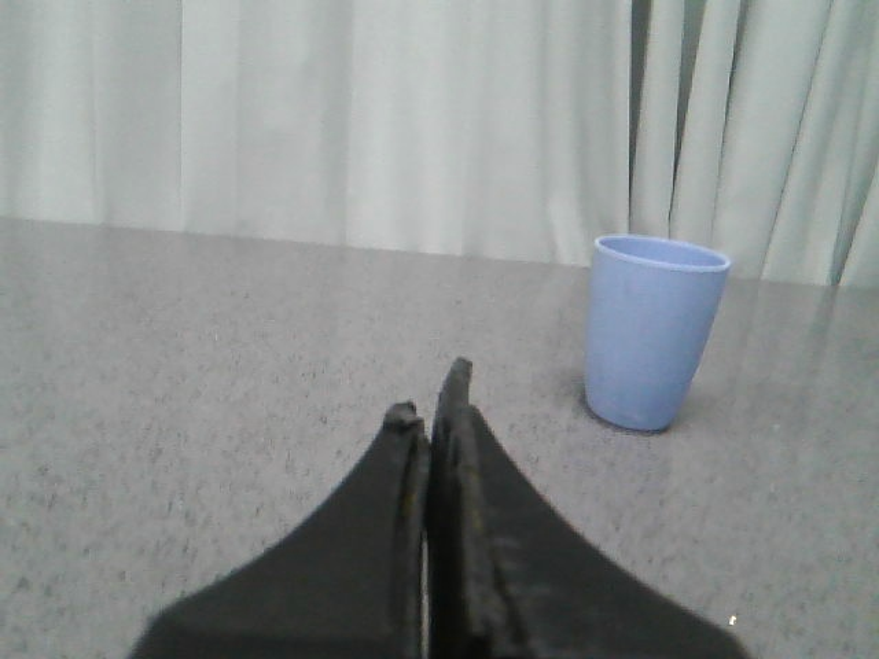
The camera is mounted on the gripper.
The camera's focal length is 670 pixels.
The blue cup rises 10.7 cm from the table.
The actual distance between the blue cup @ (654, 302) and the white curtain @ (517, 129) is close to 43.6 cm.
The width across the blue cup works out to 6.7 cm.
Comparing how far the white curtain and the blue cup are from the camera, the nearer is the blue cup.
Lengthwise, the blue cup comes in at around 12.4 cm.
